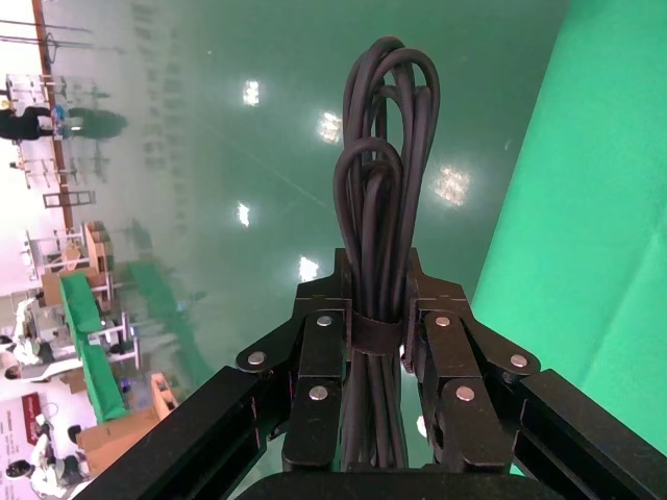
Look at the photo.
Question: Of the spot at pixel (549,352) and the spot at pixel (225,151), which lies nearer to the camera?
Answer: The spot at pixel (549,352).

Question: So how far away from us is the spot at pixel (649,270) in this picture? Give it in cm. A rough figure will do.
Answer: About 30 cm.

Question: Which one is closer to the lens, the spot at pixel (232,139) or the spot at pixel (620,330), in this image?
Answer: The spot at pixel (620,330).

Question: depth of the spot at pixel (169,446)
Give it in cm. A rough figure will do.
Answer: About 8 cm.

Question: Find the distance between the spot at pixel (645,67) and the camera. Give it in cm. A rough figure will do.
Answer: About 28 cm.

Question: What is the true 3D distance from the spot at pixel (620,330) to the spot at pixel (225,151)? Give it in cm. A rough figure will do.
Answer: About 68 cm.

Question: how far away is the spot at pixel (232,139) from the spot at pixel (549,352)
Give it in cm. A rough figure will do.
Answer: About 60 cm.

